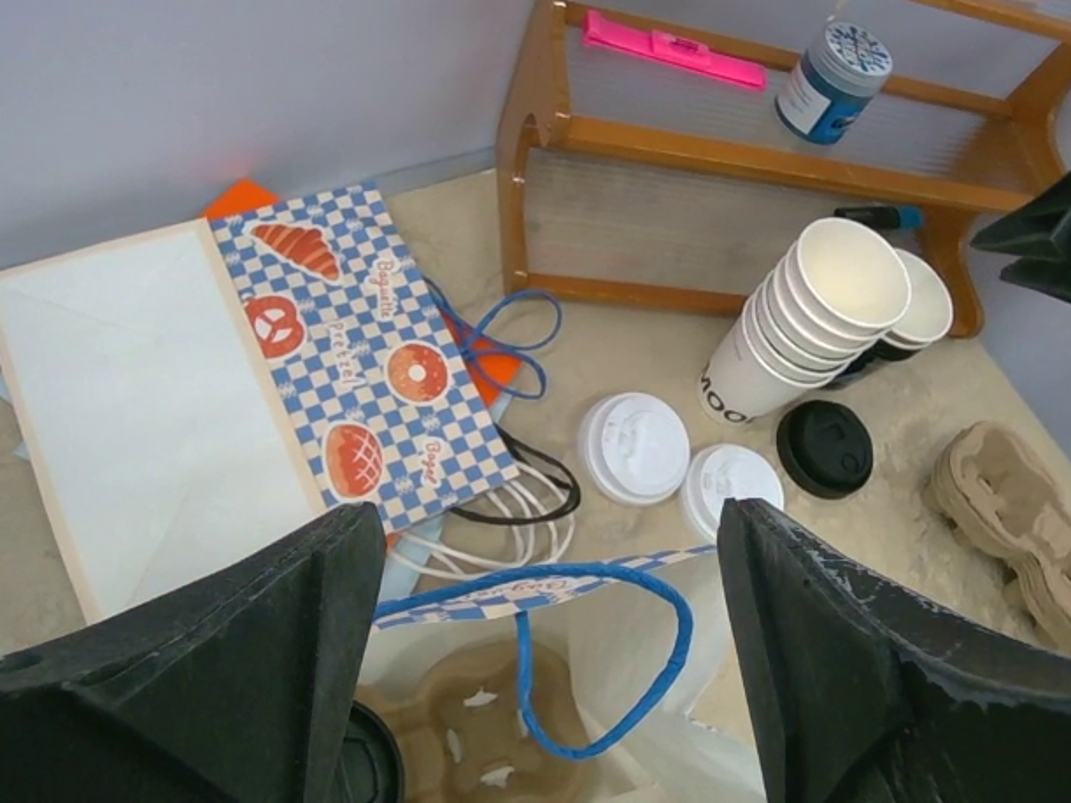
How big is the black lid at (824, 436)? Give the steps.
True size ≈ 8.3 cm
Opposite edges: (824, 402), (824, 497)
Size in pixels = 497 - 402 = 95 px
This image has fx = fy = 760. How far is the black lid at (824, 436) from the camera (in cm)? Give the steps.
Distance = focal length × true size / size in pixels = 760 × 8.3 / 95 = 66.4 cm
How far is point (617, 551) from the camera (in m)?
0.57
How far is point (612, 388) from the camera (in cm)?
63.7
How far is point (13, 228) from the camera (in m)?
0.52
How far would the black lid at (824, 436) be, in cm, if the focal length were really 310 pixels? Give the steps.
Distance = focal length × true size / size in pixels = 310 × 8.3 / 95 = 27.1 cm
